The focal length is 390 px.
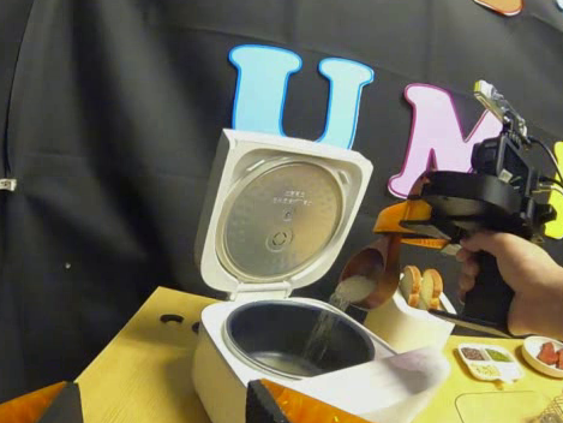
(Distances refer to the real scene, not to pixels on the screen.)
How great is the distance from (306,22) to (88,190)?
692 mm

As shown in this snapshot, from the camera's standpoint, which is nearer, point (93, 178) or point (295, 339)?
point (295, 339)

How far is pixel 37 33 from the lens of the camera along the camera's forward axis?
0.69 metres

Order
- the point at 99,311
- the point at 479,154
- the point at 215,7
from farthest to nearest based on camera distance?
the point at 99,311 > the point at 215,7 > the point at 479,154

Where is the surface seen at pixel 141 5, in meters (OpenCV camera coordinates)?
(-0.293, -0.565, 0.753)

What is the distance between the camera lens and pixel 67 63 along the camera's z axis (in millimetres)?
741

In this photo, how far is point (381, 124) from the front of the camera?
0.86 meters

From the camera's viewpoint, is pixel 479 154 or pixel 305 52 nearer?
pixel 479 154

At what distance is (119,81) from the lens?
0.76 metres

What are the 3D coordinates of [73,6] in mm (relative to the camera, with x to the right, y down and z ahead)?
(-462, -586, 717)

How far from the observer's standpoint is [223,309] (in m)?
0.51

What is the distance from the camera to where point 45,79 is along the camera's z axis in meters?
0.73

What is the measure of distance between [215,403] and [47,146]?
739 mm

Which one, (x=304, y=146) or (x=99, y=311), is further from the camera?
(x=99, y=311)

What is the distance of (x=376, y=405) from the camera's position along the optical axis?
30.9 centimetres

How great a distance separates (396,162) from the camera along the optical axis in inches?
34.56

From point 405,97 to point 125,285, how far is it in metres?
0.85

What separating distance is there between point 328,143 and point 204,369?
602mm

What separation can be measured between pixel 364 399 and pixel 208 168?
65.0 cm

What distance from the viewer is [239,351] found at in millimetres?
410

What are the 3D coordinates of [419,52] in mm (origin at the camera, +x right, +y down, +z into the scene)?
(371, -426, 839)

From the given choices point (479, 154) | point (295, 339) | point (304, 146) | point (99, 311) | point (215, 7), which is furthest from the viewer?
point (99, 311)

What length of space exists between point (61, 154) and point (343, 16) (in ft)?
2.55
